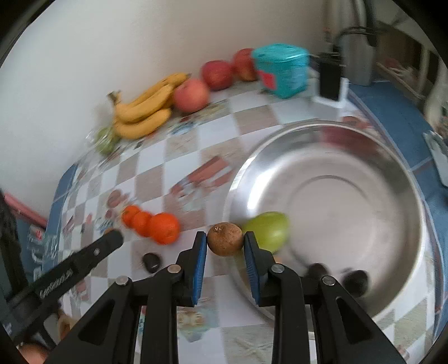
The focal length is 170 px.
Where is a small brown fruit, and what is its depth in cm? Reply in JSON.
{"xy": [224, 237], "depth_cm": 11.4}
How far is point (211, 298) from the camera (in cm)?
16.3
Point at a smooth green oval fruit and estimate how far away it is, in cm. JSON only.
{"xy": [269, 226], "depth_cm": 14.8}
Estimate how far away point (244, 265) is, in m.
0.153
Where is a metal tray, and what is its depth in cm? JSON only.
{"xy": [349, 198], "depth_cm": 15.8}
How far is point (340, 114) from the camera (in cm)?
19.3
